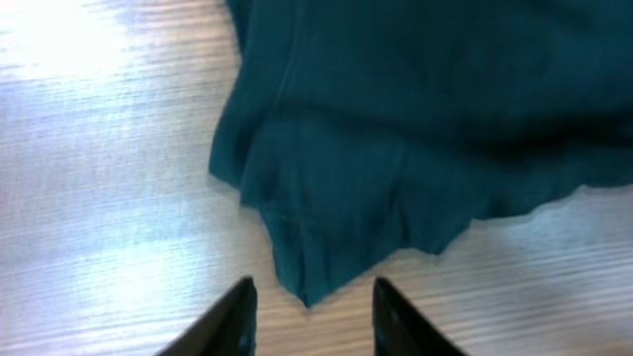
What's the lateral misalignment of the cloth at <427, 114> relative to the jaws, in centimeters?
right: 5.4 cm
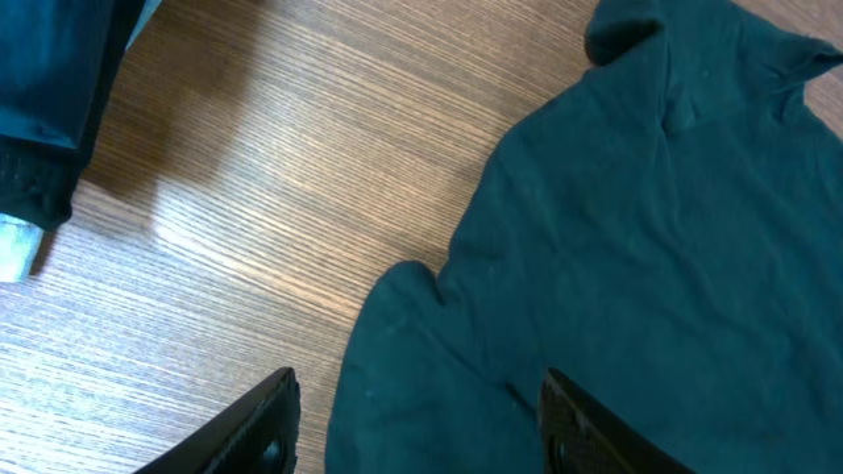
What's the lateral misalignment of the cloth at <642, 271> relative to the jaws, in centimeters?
right: 13.6 cm
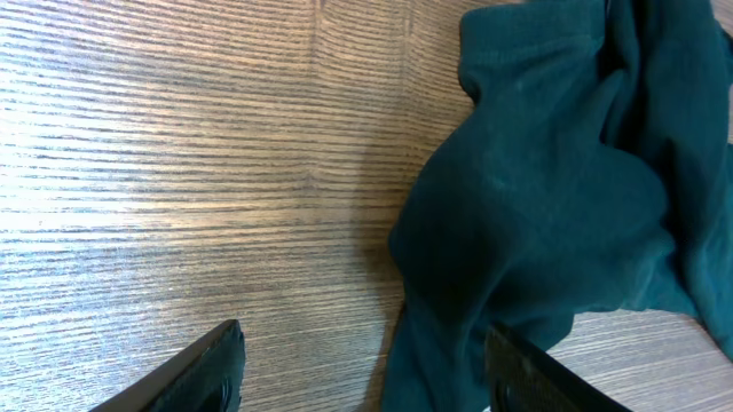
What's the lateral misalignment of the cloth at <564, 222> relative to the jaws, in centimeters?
right: 9.0 cm
